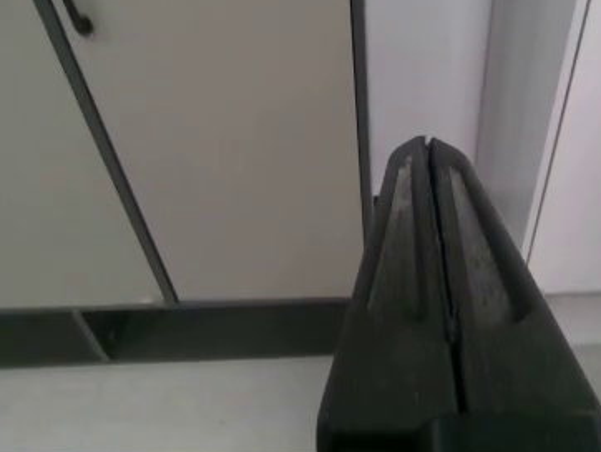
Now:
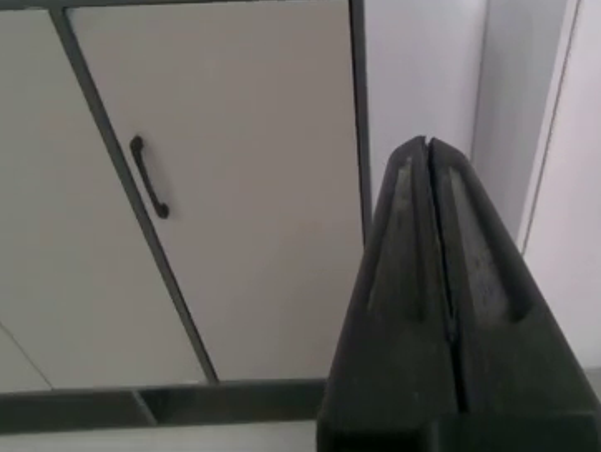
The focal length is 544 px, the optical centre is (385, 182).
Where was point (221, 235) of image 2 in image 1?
[167, 72]
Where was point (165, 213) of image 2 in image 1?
[86, 29]
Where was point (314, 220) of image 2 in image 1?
[289, 49]
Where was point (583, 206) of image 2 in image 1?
out of view
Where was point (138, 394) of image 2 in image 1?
[81, 318]
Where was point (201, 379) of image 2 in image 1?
[157, 297]
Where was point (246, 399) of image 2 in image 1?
[217, 333]
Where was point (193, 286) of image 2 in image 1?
[136, 156]
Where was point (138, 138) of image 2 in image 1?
out of view
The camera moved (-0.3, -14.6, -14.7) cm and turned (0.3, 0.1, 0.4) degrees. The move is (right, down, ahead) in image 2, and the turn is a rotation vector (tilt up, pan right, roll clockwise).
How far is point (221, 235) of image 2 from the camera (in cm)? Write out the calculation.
Match in image 1: (167, 72)
Lens distortion: small
Corrected for the turn = (167, 72) rotated by (-0.3, -0.1, -0.4) degrees = (165, 76)
Disparity in y = 76 - 235 = -159 px
Pixels from centre = 76 - 182 = -106 px
Depth = (focal length * move down - pixels from centre * move ahead) / disparity = (544 * (-14.6) - (-106) * (-14.7)) / (-159) = (-7942.4 - 1558.2) / (-159) = -9500.6 / (-159) = 59.8 cm
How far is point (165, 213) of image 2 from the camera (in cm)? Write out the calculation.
Match in image 1: (86, 29)
Lens distortion: small
Corrected for the turn = (86, 29) rotated by (-0.3, -0.1, -0.4) degrees = (84, 34)
Disparity in y = 34 - 213 = -179 px
Pixels from centre = 34 - 182 = -148 px
Depth = (focal length * move down - pixels from centre * move ahead) / disparity = (544 * (-14.6) - (-148) * (-14.7)) / (-179) = (-7942.4 - 2175.6) / (-179) = -10118 / (-179) = 56.5 cm
